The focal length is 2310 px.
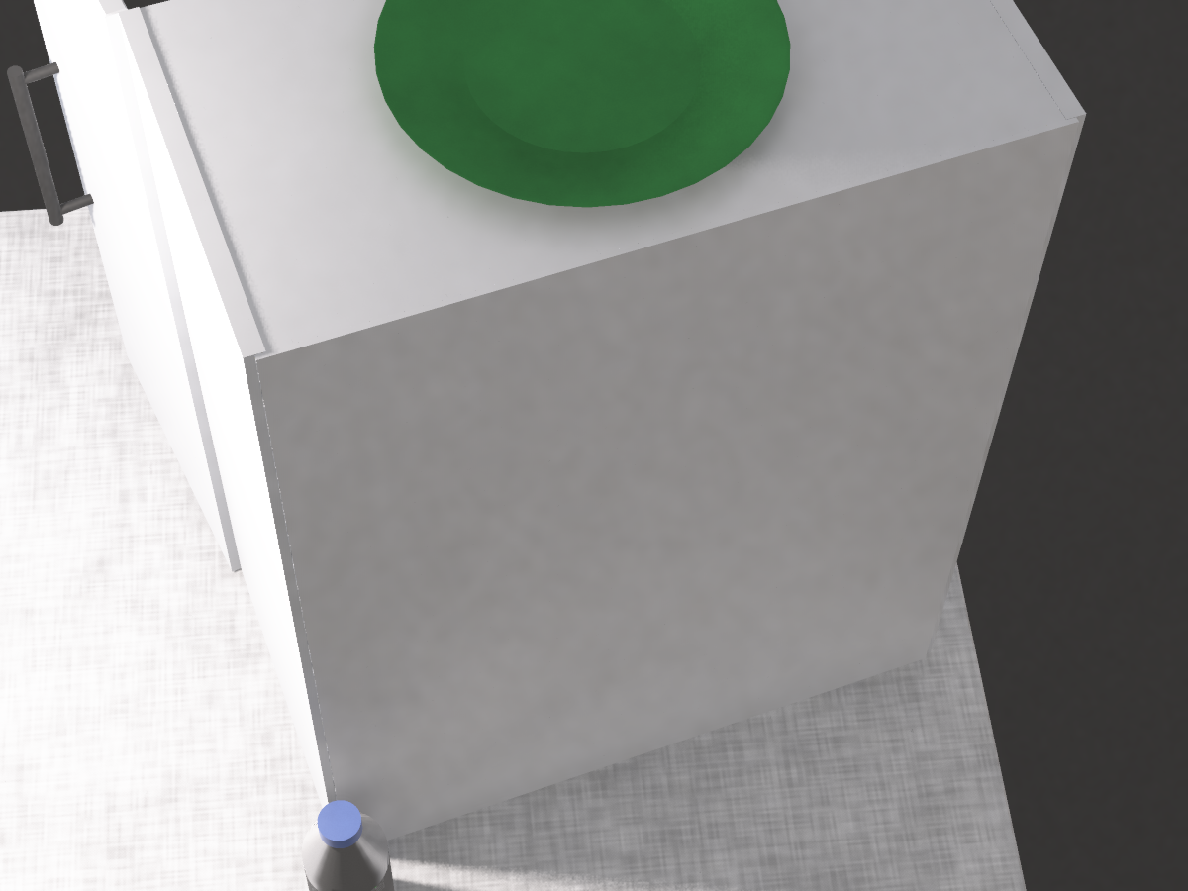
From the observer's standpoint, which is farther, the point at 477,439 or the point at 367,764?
the point at 367,764

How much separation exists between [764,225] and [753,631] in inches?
19.04

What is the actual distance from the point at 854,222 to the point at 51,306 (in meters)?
0.94

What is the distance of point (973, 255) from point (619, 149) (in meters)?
0.24

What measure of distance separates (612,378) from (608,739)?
1.565 ft

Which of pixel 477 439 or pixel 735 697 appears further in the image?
pixel 735 697

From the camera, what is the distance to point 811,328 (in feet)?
4.51

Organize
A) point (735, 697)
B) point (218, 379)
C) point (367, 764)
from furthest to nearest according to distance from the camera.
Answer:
point (735, 697), point (367, 764), point (218, 379)

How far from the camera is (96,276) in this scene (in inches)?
79.89

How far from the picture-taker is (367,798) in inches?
65.78

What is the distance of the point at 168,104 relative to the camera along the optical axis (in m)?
1.30

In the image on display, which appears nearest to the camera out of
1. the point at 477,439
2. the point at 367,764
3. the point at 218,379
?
the point at 477,439

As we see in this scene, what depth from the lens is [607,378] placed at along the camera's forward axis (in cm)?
133.7

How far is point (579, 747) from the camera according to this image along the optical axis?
1733 mm

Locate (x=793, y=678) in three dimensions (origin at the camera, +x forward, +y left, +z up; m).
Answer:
(1.773, -0.153, -0.179)

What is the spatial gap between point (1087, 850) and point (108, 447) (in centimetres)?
131.0

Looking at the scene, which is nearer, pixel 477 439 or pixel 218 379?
pixel 477 439

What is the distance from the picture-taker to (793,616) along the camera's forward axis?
1684 millimetres

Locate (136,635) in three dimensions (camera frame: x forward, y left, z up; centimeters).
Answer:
(183.5, 36.3, -15.0)

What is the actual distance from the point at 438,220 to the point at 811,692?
0.69 meters

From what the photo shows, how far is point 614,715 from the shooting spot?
1.71 metres

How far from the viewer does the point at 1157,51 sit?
132.22 inches

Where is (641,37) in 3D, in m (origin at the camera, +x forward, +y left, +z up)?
(1.325, -0.027, 0.234)
